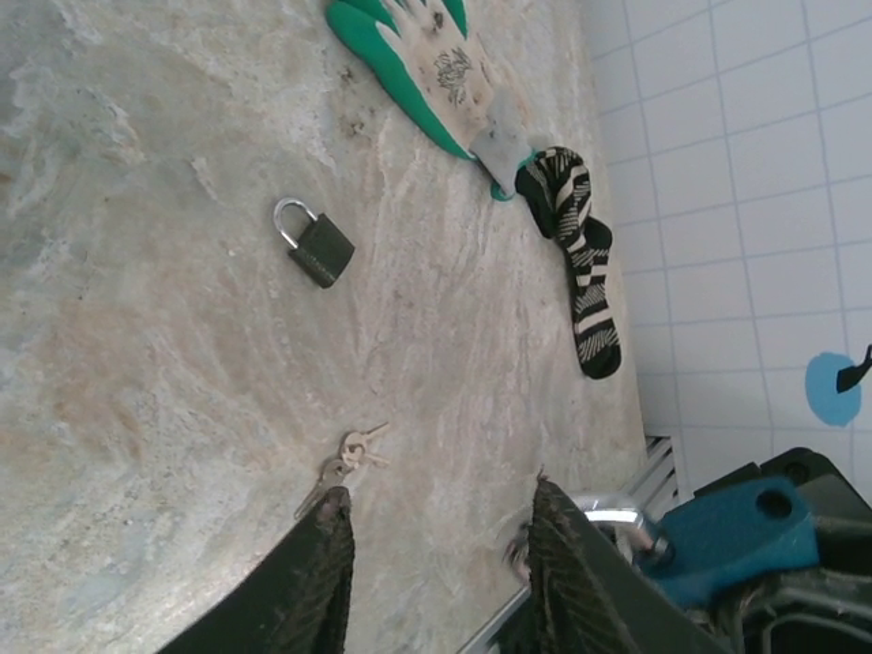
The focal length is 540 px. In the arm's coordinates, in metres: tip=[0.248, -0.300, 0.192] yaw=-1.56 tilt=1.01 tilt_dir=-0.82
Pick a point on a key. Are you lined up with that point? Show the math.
Key: at (334, 470)
Going straight down, the gripper lands at: (93, 451)
Offset right in the picture ≈ 0.121 m
Offset up in the picture ≈ -0.019 m
Picture right, in the arm's axes = (cos(yaw), sin(yaw)) = (cos(-1.56), sin(-1.56)) = (0.011, -1.000)
Picture up, in the arm's axes = (-sin(yaw), cos(yaw)) = (1.000, 0.011)
Move = offset right × picture right + offset up × picture up = 0.121 × (0.011, -1.000) + (-0.019) × (1.000, 0.011) = (-0.018, -0.121) m
Target = tip + move = (0.248, -0.300) + (-0.018, -0.121) = (0.230, -0.421) m
Length of the move = √((-0.018)² + (-0.121)²) = 0.122 m
Lined up (within 0.02 m)? 0.122 ≥ 0.02, so no
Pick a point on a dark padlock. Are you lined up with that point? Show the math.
Dark padlock: at (322, 251)
Going straight down, the gripper lands at: (93, 451)
Offset right in the picture ≈ 0.100 m
Offset up in the picture ≈ 0.101 m
Picture right, in the arm's axes = (cos(yaw), sin(yaw)) = (cos(-1.56), sin(-1.56)) = (0.011, -1.000)
Picture up, in the arm's axes = (-sin(yaw), cos(yaw)) = (1.000, 0.011)
Move = offset right × picture right + offset up × picture up = 0.100 × (0.011, -1.000) + 0.101 × (1.000, 0.011) = (0.102, -0.099) m
Target = tip + move = (0.248, -0.300) + (0.102, -0.099) = (0.350, -0.399) m
Length of the move = √(0.102² + (-0.099)²) = 0.142 m
Lined up (within 0.02 m)? 0.142 ≥ 0.02, so no
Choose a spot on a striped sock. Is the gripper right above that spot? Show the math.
Striped sock: at (552, 183)
Going straight down, the gripper lands at: (93, 451)
Offset right in the picture ≈ 0.356 m
Offset up in the picture ≈ 0.217 m
Picture right, in the arm's axes = (cos(yaw), sin(yaw)) = (cos(-1.56), sin(-1.56)) = (0.011, -1.000)
Picture up, in the arm's axes = (-sin(yaw), cos(yaw)) = (1.000, 0.011)
Move = offset right × picture right + offset up × picture up = 0.356 × (0.011, -1.000) + 0.217 × (1.000, 0.011) = (0.221, -0.354) m
Target = tip + move = (0.248, -0.300) + (0.221, -0.354) = (0.469, -0.654) m
Length of the move = √(0.221² + (-0.354)²) = 0.417 m
Lined up (within 0.02 m)? 0.417 ≥ 0.02, so no
